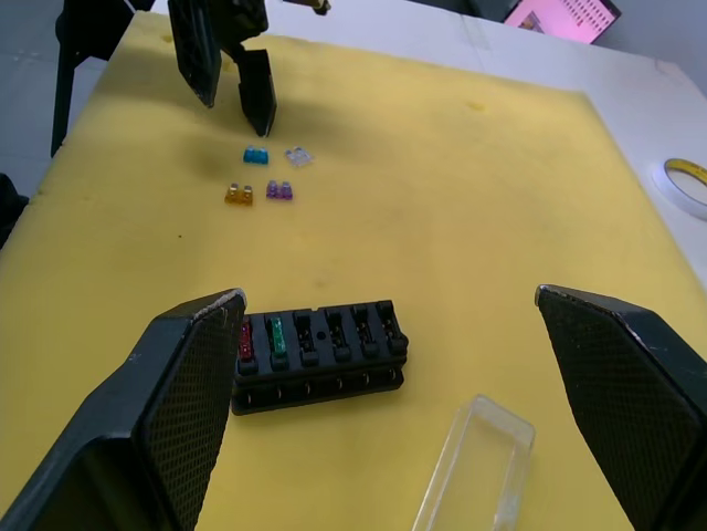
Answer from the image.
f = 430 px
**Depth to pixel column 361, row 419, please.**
0.232 metres

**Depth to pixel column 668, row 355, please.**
0.065 metres

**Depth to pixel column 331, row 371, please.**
0.211 metres

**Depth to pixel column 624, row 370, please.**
0.071 metres

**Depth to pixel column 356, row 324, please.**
0.230 metres

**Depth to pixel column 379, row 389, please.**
0.230 metres

